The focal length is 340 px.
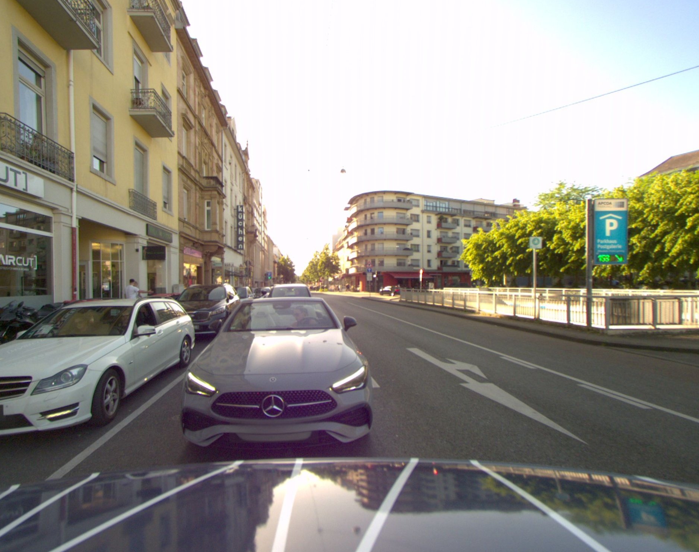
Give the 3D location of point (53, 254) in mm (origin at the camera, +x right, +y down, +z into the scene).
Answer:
(-8305, -626, 8417)

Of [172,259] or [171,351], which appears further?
[172,259]

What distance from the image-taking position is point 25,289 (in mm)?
9064

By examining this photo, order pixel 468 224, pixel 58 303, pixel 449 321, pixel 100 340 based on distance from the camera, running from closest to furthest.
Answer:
pixel 100 340, pixel 58 303, pixel 449 321, pixel 468 224

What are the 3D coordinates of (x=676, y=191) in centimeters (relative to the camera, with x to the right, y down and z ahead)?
(1686, -439, 2094)

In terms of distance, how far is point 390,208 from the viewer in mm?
63219

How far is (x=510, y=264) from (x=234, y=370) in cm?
3277

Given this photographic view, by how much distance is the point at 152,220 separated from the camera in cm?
1425

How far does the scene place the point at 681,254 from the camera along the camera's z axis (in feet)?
67.9

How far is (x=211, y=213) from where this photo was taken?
75.2 feet

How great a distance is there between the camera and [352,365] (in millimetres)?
3633

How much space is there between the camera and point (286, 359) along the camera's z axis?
340 cm

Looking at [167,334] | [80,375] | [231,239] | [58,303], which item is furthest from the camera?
[231,239]

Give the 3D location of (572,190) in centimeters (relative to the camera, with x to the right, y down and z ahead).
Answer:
(2711, -1052, 4756)

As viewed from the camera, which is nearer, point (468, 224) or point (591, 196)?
point (591, 196)

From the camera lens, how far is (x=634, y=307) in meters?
10.7

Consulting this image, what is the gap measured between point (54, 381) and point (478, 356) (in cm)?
776

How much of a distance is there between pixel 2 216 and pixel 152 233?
617cm

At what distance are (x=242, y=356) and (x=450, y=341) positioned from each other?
8186mm

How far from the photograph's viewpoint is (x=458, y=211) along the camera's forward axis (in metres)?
72.5

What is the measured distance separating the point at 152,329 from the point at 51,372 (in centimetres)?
288

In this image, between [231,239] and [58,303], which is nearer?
[58,303]

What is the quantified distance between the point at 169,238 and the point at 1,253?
702cm
